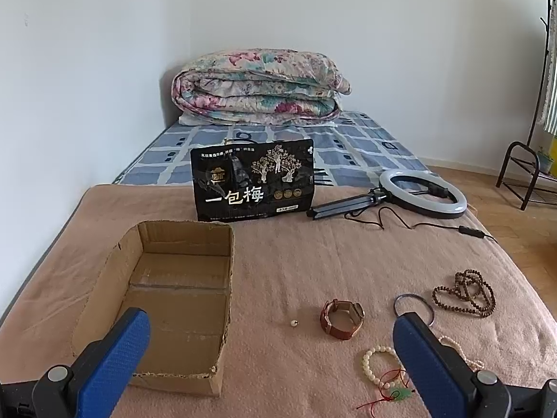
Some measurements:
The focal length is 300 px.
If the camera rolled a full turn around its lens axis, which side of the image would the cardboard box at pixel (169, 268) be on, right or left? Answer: Left
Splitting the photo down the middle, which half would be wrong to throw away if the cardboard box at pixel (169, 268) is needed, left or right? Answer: Left
